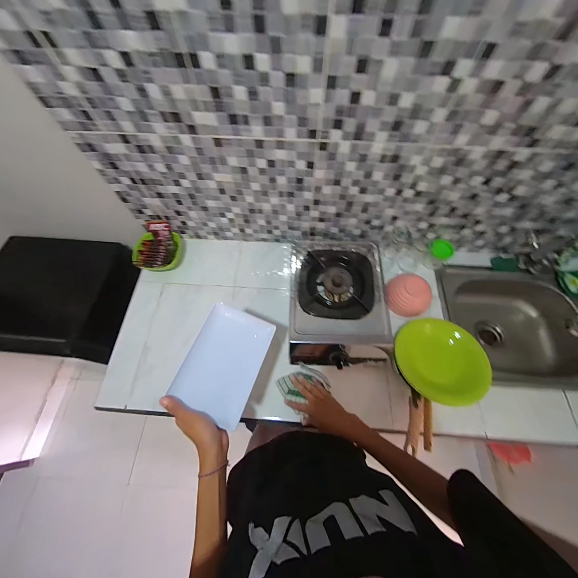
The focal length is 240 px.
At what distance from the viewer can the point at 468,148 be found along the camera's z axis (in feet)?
1.759

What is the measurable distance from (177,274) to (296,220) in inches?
18.07

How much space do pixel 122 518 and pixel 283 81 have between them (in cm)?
188.4

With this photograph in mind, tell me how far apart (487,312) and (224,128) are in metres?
1.065

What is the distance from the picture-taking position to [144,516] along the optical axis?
121.8cm

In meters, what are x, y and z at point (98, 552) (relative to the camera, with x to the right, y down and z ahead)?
(-0.894, 1.234, 1.142)

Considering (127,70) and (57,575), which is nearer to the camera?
(127,70)

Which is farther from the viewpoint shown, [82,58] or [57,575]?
[57,575]

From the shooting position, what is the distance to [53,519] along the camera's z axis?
1.166 meters

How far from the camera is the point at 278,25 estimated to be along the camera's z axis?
386 mm

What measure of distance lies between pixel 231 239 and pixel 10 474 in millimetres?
1617

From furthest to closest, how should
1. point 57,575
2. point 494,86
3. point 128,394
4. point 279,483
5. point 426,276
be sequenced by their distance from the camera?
point 57,575, point 426,276, point 128,394, point 494,86, point 279,483

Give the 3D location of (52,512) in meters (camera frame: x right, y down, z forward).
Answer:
(-1.139, 1.077, 1.174)

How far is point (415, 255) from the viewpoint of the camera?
0.836 metres

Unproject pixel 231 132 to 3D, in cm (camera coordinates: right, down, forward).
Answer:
(-12.8, -35.0, 54.5)

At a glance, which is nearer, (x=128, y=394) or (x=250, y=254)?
(x=128, y=394)

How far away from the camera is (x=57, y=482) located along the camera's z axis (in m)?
1.213

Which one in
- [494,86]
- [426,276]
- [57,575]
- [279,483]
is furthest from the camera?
[57,575]

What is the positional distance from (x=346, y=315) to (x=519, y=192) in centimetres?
54.2

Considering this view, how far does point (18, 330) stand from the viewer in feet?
2.997

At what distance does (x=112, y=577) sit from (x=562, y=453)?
1833mm

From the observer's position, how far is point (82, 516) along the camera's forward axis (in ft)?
3.931

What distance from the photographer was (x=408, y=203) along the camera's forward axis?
0.696 m
